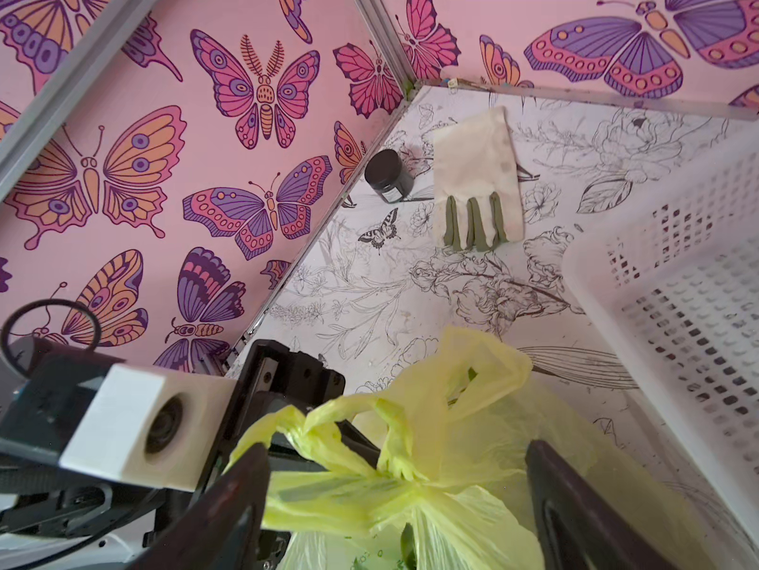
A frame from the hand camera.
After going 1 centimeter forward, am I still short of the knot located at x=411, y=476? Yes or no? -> Yes.
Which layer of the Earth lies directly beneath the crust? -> The mantle lies directly beneath the Earth's crust.
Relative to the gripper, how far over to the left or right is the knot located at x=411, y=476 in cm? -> right: 0.5
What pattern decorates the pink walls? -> The pink walls are decorated with large butterflies in shades of purple, pink and orange.
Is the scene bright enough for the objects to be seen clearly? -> Yes, the scene is well lit, and most of the objects can be seen clearly.
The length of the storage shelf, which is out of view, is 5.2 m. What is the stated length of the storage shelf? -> 5.2 m
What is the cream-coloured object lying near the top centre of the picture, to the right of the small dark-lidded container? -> It is a work glove with green-toned fingers.
